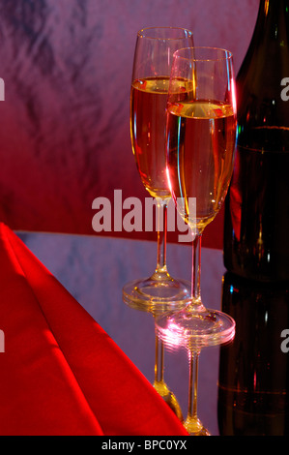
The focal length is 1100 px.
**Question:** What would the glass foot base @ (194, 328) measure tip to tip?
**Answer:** About 5.2 centimeters.

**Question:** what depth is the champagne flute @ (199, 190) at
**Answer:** Maybe 69.9 centimeters.

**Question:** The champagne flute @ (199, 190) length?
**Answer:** I'd say 24.4 centimeters.

